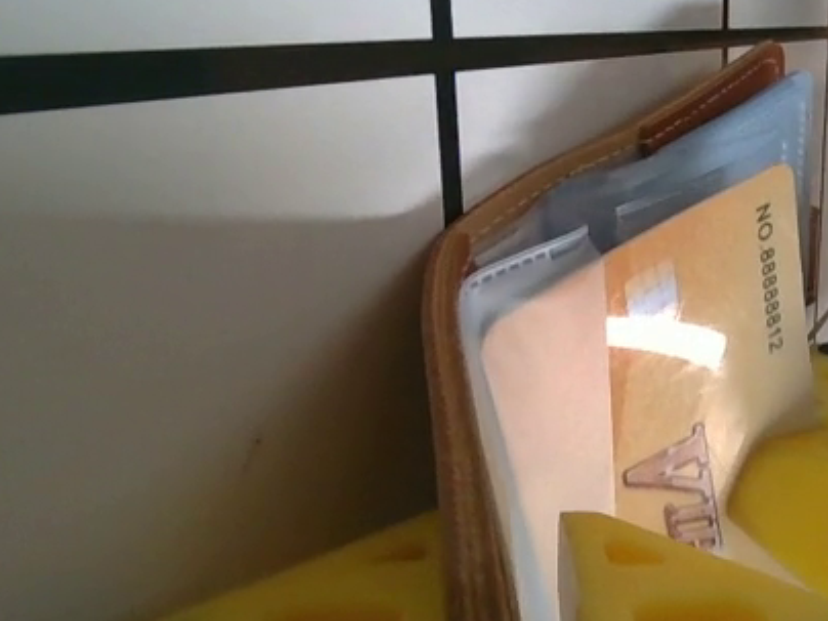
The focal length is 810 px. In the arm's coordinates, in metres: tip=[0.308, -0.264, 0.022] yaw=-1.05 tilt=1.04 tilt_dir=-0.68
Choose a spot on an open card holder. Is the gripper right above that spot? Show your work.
Open card holder: pixel (453, 371)
Where the gripper would land: (517, 547)
Error right in the picture ≈ -0.008 m
Error up in the picture ≈ 0.022 m
Picture right, in the arm's axes = (cos(yaw), sin(yaw)) = (cos(-1.05), sin(-1.05)) = (0.498, -0.867)
Picture up, in the arm's axes = (-sin(yaw), cos(yaw)) = (0.867, 0.498)
Move = error right × picture right + error up × picture up = -0.008 × (0.498, -0.867) + 0.022 × (0.867, 0.498) = (0.015, 0.018) m
Target = tip + move = (0.308, -0.264) + (0.015, 0.018) = (0.323, -0.246) m
Length of the move = √(0.015² + 0.018²) = 0.023 m
Lined up (within 0.02 m)? 0.023 ≥ 0.02, so no
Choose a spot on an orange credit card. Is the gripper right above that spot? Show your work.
Orange credit card: pixel (675, 351)
Where the gripper would land: (517, 547)
Error right in the picture ≈ 0.031 m
Error up in the picture ≈ 0.017 m
Picture right, in the arm's axes = (cos(yaw), sin(yaw)) = (cos(-1.05), sin(-1.05)) = (0.498, -0.867)
Picture up, in the arm's axes = (-sin(yaw), cos(yaw)) = (0.867, 0.498)
Move = error right × picture right + error up × picture up = 0.031 × (0.498, -0.867) + 0.017 × (0.867, 0.498) = (0.030, -0.018) m
Target = tip + move = (0.308, -0.264) + (0.030, -0.018) = (0.338, -0.282) m
Length of the move = √(0.030² + (-0.018)²) = 0.035 m
Lined up (within 0.02 m)? 0.035 ≥ 0.02, so no
